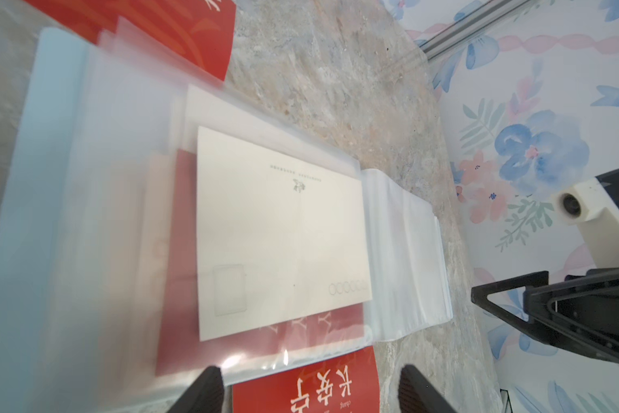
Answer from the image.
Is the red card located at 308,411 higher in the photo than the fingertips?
No
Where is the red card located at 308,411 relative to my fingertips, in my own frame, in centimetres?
Left 0.3 cm; down 9.1 cm; forward 4.1 cm
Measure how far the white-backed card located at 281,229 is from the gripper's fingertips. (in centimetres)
~8.2 cm
